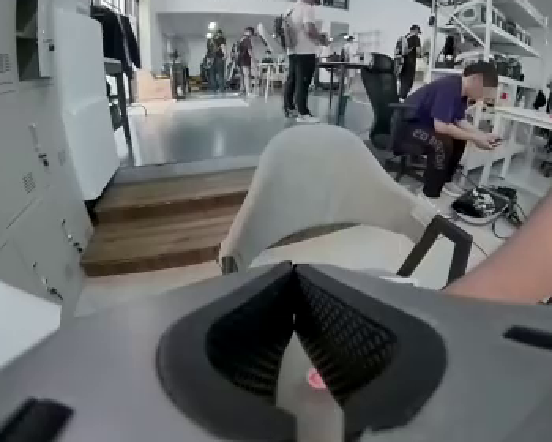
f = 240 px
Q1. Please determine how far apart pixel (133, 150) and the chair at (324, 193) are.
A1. 1.84 m

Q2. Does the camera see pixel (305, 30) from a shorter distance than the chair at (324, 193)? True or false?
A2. false

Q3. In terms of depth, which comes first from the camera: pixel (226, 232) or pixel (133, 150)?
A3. pixel (226, 232)

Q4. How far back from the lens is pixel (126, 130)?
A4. 2.01 m

